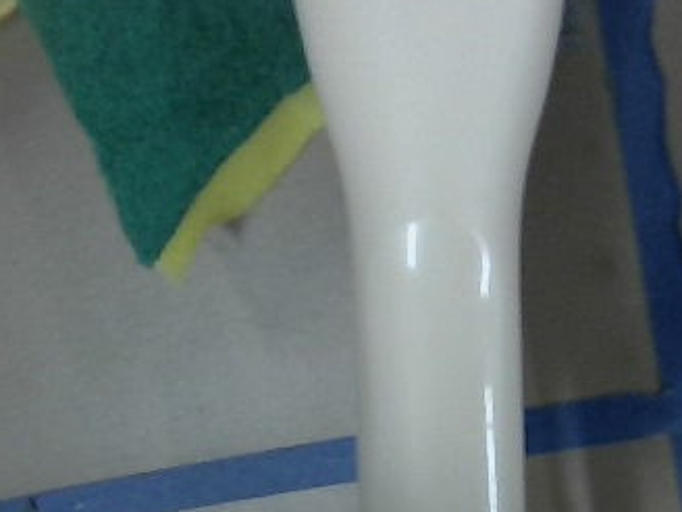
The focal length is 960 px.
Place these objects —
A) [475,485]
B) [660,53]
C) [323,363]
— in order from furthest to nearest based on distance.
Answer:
[323,363], [660,53], [475,485]

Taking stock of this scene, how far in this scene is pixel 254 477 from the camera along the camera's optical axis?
19.7cm

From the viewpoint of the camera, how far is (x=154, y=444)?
7.84 inches

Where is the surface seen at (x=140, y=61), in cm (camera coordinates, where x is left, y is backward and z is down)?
(3.6, -17.9, -3.5)

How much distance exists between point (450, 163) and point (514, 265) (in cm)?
1.7

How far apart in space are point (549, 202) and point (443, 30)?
0.189 ft

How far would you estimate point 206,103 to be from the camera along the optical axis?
0.18m

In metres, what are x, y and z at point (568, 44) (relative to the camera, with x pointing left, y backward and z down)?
(-0.040, -0.170, -0.037)

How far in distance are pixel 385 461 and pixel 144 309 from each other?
3.17 inches

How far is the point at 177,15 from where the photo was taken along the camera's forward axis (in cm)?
17.6

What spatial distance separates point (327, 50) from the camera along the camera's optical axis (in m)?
0.13

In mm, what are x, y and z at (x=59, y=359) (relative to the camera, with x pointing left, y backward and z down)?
(58, -199, 21)

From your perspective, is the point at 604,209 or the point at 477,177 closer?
the point at 477,177

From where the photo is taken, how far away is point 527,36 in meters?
0.13

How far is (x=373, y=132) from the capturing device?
0.427 ft

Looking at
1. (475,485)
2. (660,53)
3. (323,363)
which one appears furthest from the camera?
(323,363)

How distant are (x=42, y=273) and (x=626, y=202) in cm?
11.5

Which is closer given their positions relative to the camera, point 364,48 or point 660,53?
point 364,48

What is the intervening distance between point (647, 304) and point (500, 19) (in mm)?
72

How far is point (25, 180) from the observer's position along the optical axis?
7.58 inches

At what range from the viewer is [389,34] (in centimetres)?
12.8
